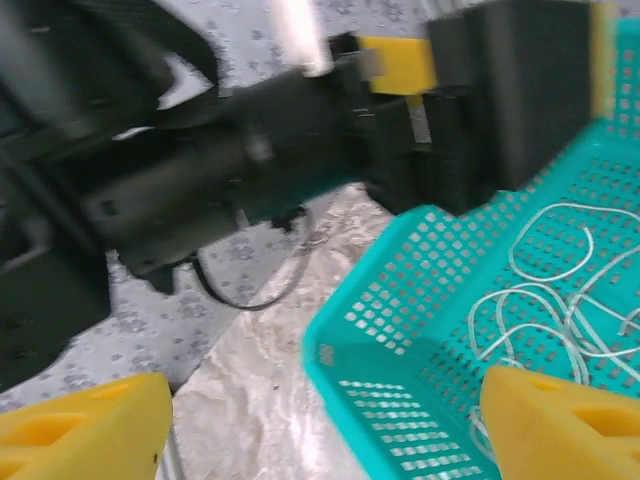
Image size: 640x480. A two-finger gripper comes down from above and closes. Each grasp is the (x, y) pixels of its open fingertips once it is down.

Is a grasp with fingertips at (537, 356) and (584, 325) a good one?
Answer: Yes

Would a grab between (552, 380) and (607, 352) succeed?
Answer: No

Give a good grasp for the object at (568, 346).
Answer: [[534, 364], [598, 322]]

